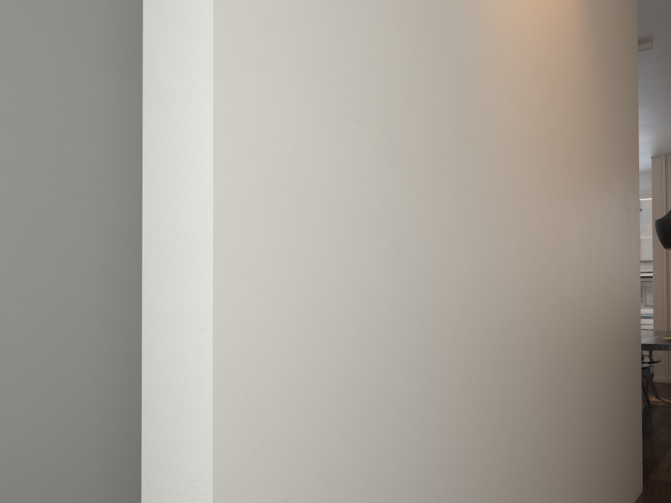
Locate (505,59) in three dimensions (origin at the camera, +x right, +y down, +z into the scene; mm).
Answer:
(445, -502, 1713)

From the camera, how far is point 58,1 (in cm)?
177

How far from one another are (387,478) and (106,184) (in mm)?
1211

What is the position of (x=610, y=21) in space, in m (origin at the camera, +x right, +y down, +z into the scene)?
(1.21, -1.01, 2.87)

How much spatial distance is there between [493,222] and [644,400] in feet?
17.1

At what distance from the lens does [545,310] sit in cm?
194

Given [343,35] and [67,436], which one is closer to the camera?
[343,35]

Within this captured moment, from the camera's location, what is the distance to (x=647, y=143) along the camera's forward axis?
734 cm

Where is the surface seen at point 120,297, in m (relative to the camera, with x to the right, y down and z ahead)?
(-0.63, 0.13, 1.87)

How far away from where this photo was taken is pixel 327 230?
1.00 m

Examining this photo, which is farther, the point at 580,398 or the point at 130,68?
the point at 580,398

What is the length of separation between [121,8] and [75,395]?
1.13 m

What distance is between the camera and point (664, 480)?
3440mm

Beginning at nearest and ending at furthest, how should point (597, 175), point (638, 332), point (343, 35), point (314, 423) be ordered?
1. point (314, 423)
2. point (343, 35)
3. point (597, 175)
4. point (638, 332)

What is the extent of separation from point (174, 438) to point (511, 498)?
1137 millimetres

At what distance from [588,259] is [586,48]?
0.80 meters

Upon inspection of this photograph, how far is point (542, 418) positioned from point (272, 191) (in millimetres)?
1346

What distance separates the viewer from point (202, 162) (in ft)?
2.67

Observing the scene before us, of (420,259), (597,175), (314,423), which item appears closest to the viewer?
(314,423)

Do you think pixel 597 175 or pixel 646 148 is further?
pixel 646 148

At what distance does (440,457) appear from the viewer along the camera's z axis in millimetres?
1301

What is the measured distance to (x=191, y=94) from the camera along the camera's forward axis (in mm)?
833

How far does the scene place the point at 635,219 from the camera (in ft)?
10.8
